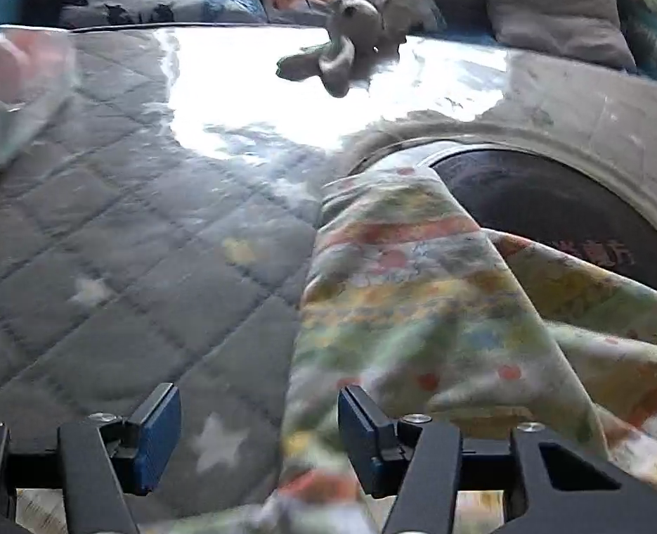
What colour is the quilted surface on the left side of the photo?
Grey
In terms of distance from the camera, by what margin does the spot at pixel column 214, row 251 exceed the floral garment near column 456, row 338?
About 4.6 centimeters.
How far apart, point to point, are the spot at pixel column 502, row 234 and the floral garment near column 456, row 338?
About 8.6 centimeters.
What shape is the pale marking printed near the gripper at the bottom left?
A star
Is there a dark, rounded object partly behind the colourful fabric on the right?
Yes, a dark, rounded object is partly behind the fabric.
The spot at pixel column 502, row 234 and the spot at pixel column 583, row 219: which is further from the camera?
The spot at pixel column 583, row 219.
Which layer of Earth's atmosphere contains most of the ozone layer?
The stratosphere contains most of the ozone layer.
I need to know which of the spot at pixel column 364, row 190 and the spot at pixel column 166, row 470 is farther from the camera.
The spot at pixel column 364, row 190.
